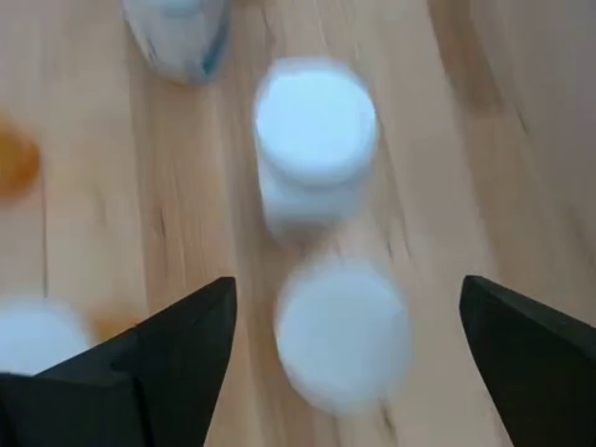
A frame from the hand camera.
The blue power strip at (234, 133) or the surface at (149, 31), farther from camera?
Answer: Not in frame.
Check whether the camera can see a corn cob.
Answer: No.
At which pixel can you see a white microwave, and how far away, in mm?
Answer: White microwave not visible.
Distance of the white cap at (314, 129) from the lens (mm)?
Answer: 124mm.
